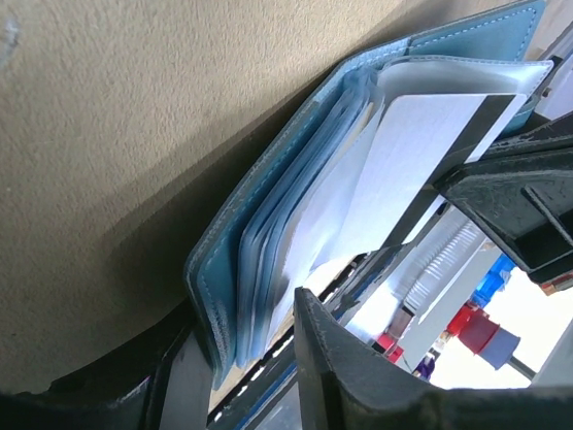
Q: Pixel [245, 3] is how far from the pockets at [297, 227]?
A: 6.3 cm
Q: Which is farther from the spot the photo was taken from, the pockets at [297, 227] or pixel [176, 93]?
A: The pockets at [297, 227]
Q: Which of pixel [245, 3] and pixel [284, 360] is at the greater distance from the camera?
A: Pixel [284, 360]
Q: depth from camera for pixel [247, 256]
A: 12.0 cm
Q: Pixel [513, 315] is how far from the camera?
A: 281.8 cm
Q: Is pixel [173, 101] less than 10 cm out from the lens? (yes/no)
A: Yes
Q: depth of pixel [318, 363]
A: 8.2 cm
